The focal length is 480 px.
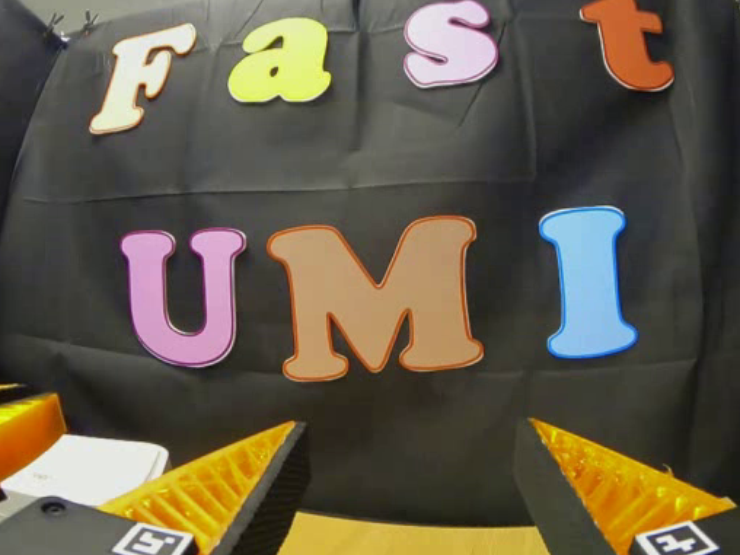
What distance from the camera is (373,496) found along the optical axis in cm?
76.4

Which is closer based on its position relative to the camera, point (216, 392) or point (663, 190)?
point (663, 190)

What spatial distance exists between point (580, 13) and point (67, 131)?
3.746 feet

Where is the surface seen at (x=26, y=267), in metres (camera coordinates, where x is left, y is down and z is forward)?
(0.749, -0.013, 0.848)

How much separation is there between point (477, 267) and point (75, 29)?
124.3 cm

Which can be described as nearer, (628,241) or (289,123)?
(628,241)

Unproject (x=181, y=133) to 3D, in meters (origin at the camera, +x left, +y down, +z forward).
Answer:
(0.388, -0.327, 0.886)

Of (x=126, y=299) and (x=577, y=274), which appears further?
(x=126, y=299)

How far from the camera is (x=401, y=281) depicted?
77.2 cm

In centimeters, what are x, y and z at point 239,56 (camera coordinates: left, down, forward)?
(28.5, -52.9, 89.7)

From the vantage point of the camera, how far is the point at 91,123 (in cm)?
89.3

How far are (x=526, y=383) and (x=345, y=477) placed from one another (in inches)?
14.20

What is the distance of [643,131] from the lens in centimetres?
72.2

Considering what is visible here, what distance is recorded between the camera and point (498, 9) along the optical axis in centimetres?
80.8

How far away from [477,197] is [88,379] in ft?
2.804

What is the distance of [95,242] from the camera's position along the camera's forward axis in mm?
872

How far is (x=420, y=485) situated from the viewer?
74.7cm

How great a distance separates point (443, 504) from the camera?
737 millimetres

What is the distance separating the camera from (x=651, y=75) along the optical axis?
72.0 cm

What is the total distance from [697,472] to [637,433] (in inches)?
6.54

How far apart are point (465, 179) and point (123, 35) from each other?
92.7cm
